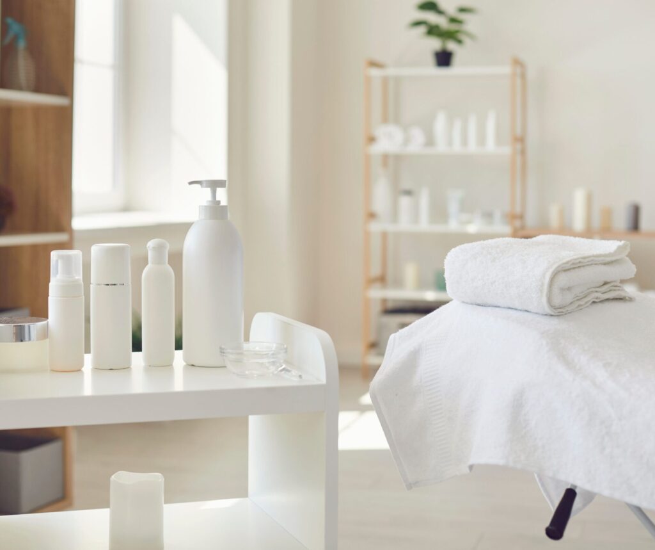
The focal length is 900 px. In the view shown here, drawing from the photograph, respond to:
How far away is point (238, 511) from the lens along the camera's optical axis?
60.6 inches

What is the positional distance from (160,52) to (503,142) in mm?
1711

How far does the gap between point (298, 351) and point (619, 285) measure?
58 cm

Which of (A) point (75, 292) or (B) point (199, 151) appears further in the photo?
(B) point (199, 151)

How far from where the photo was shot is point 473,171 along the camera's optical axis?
4.53 meters

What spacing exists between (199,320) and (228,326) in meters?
0.04

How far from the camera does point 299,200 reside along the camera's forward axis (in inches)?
176

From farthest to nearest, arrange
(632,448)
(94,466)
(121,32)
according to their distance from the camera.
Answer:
(121,32) → (94,466) → (632,448)

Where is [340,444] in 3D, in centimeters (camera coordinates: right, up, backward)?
(5, -61, -327)

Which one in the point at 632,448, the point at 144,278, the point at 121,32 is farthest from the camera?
the point at 121,32

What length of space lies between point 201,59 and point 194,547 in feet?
10.1

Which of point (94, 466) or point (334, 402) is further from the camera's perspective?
point (94, 466)

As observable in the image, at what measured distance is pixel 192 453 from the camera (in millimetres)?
3137

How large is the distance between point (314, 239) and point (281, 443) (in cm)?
329

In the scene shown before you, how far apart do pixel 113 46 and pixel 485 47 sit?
5.89ft

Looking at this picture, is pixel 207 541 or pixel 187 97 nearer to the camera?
pixel 207 541

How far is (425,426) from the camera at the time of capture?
140 cm

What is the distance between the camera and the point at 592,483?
1.16 metres

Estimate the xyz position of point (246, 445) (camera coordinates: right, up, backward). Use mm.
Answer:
(-290, -609, -3240)

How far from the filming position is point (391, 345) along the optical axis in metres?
1.52

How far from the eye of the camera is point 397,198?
15.4ft

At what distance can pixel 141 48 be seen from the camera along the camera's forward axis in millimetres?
4062

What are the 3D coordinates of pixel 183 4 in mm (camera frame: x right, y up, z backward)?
(-644, 1214, -4059)
